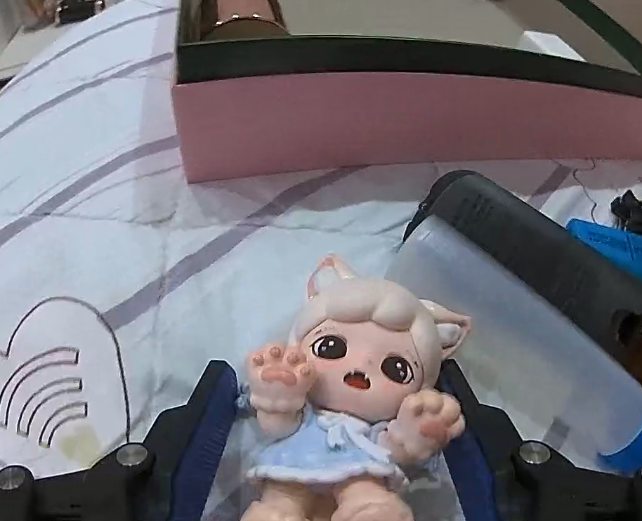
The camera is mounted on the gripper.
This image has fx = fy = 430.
**Next: the box at <409, 127> or the spot at <562, 442>, which is closer to the camera? Tell me briefly.**
Should be the spot at <562, 442>.

**Report the depth value at the spot at <507, 449>. (in centimetres) Round it. Tell me briefly.**
I'd estimate 8 centimetres.

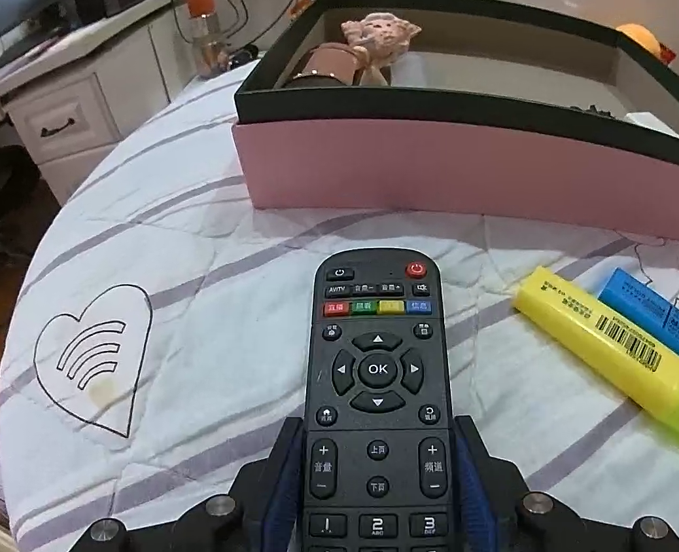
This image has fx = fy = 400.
**Next: the spot at <143, 443> or the striped quilt at <174, 234>, which is closer to the camera? Tell me briefly.**
Should be the spot at <143, 443>.

**Report the depth value at the spot at <155, 101>. (in centimetres) Round it. Tell me briefly.**
I'd estimate 88 centimetres.

